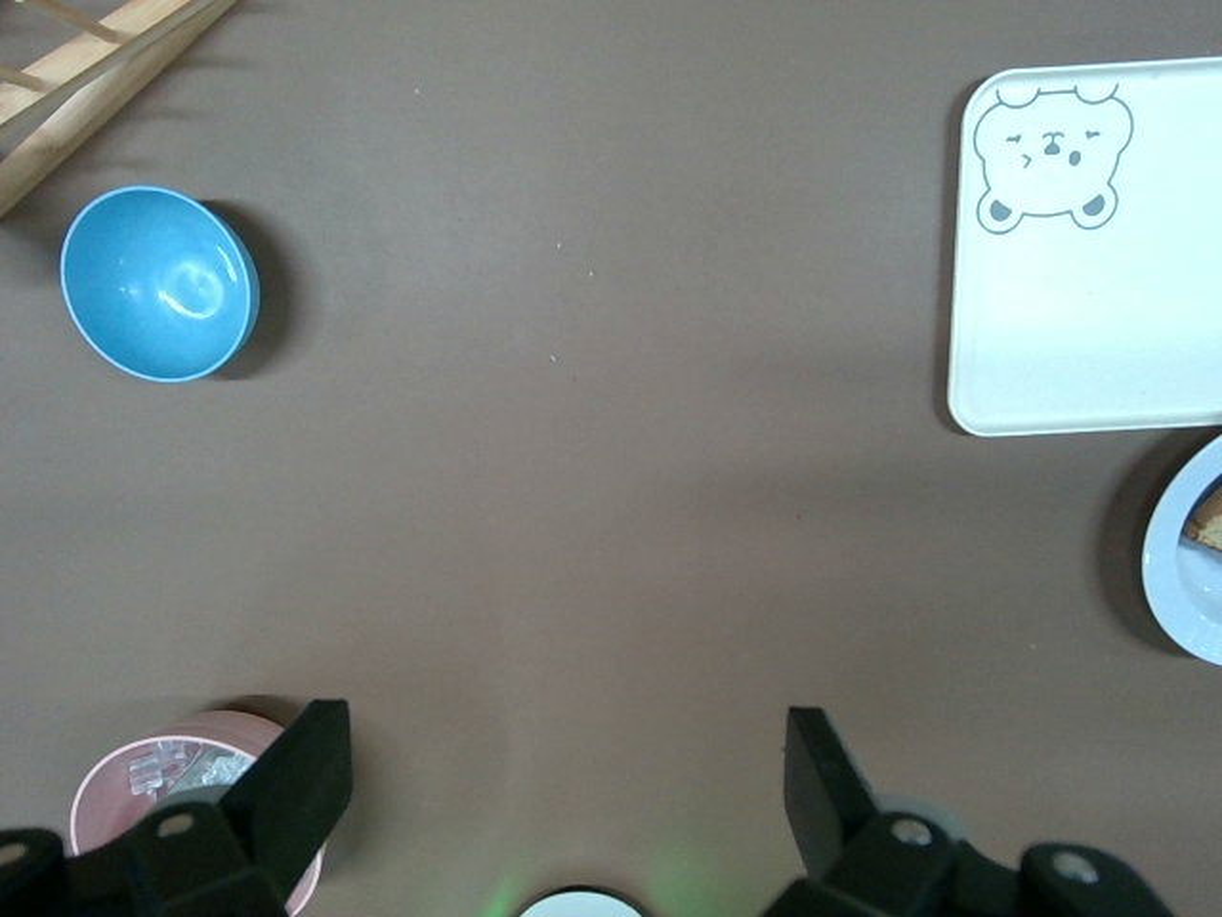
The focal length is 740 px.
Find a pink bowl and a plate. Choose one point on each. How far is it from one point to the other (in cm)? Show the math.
Pink bowl: pixel (107, 810), depth ≈ 61.3 cm
Plate: pixel (1089, 239), depth ≈ 55.5 cm
Offset across the image ≈ 90.8 cm
Depth offset = 61.3 - 55.5 = 5.8 cm
Distance = sqrt(offset across the image^2 + depth offset^2) = sqrt(90.8^2 + 5.8^2) = 91.0 cm
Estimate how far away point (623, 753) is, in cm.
66.4
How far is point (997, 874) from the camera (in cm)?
10.3
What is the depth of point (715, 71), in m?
0.53
